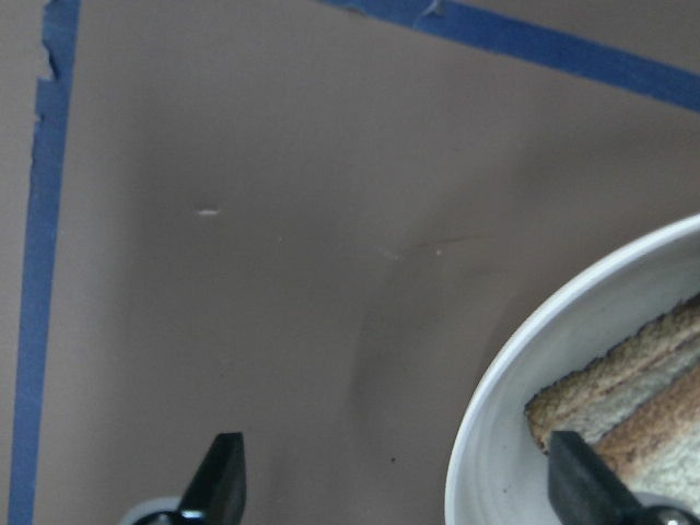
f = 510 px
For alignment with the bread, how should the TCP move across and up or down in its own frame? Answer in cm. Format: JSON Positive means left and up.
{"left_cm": -8, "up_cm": 1}
